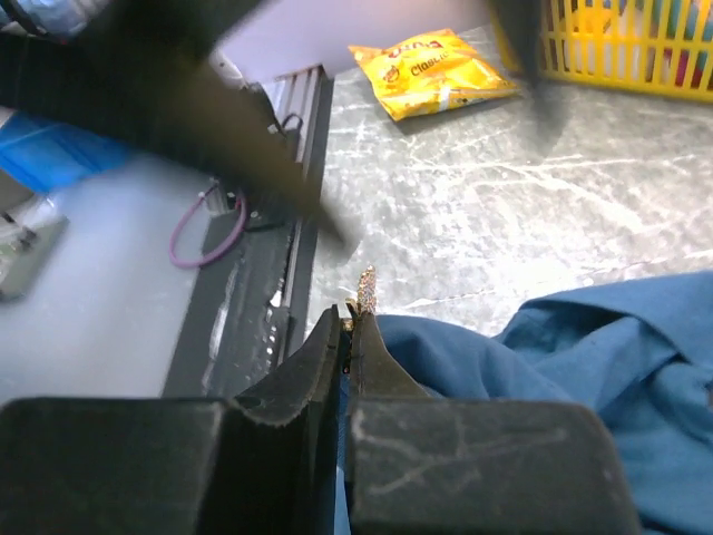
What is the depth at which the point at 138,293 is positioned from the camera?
544 millimetres

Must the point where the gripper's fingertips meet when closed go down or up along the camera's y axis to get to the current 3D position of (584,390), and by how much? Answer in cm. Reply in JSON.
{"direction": "down", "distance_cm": 5.5}

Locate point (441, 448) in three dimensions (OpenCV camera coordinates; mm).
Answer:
(6, 13, 31)

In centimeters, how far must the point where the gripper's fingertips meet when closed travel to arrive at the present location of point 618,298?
23.3

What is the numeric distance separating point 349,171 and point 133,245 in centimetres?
32.6

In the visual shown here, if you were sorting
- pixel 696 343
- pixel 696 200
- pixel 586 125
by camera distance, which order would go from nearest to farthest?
pixel 696 343, pixel 696 200, pixel 586 125

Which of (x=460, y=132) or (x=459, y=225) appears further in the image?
(x=460, y=132)

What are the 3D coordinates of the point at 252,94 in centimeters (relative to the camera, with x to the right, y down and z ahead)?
(-12.6, -19.1, 48.8)

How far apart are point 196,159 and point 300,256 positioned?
1.290ft

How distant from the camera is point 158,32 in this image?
0.342 feet

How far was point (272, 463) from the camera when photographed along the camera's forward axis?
0.049 metres

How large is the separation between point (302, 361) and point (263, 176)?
4.9cm

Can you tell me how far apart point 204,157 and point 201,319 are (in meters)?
0.407

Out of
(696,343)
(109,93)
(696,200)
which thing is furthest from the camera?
(696,200)

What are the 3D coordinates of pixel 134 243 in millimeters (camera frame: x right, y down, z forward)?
(-328, -30, 619)

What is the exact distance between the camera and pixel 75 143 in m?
0.762

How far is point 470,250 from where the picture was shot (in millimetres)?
419

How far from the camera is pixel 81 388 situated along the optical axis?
0.473 meters

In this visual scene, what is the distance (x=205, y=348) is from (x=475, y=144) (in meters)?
0.376

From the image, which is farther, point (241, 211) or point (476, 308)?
point (241, 211)

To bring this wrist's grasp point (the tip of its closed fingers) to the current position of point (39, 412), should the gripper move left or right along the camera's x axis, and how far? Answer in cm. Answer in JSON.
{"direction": "left", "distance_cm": 2.0}

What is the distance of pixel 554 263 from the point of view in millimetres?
380

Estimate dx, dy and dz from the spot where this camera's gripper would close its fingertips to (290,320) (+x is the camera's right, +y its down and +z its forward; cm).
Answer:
(-7.0, 3.8, 29.4)

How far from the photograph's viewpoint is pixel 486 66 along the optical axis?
21.95 inches

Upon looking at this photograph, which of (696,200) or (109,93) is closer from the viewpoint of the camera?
(109,93)

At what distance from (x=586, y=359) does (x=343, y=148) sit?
431 millimetres

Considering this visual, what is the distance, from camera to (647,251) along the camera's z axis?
35.8cm
